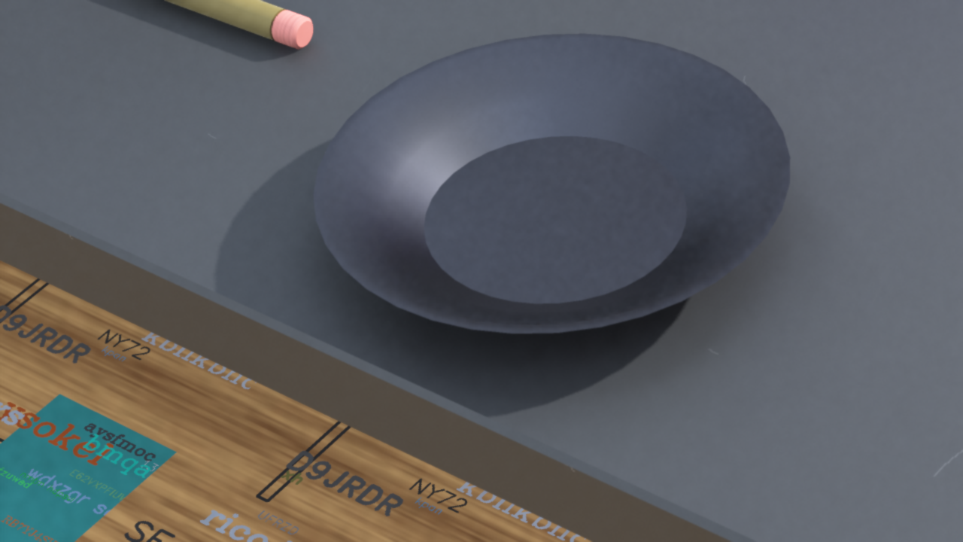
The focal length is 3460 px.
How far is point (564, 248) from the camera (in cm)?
101.2
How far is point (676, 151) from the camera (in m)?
1.04
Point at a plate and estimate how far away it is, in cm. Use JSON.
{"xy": [551, 183], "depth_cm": 103.6}
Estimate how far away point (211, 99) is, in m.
1.09
